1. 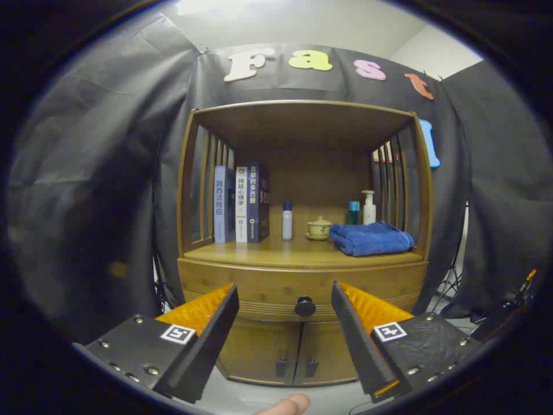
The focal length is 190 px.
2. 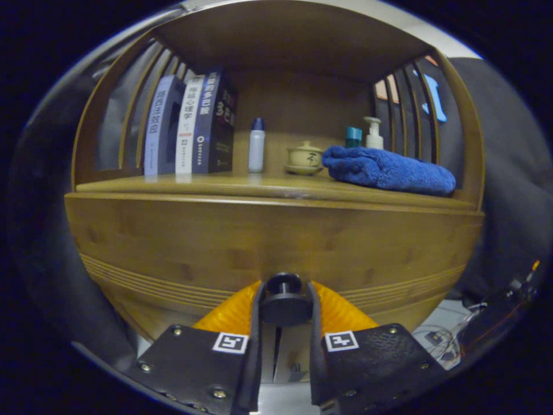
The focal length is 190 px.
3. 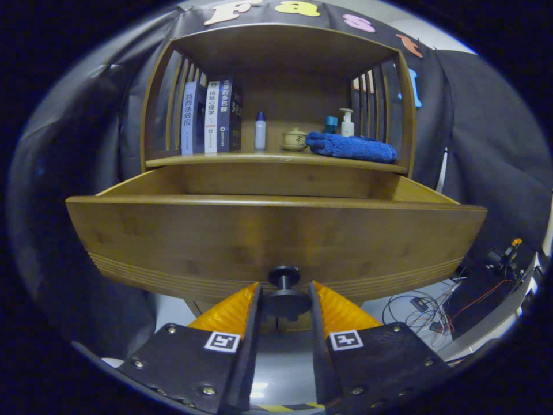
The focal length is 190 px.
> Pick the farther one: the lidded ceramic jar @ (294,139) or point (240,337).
The lidded ceramic jar @ (294,139)
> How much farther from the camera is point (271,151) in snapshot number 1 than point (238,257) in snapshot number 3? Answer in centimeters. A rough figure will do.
55 centimetres
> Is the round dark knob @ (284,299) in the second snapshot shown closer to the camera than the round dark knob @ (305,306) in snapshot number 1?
Yep
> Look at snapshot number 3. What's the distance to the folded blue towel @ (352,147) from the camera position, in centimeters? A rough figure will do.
Roughly 34 centimetres
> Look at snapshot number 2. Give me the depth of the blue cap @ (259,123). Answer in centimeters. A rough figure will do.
Roughly 36 centimetres
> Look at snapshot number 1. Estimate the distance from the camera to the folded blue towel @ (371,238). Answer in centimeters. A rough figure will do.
Roughly 36 centimetres
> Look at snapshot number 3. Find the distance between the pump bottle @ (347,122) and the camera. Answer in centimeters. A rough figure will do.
Roughly 53 centimetres
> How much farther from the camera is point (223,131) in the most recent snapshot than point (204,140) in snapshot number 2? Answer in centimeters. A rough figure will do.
15 centimetres
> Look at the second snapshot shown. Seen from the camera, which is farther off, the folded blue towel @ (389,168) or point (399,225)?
The folded blue towel @ (389,168)
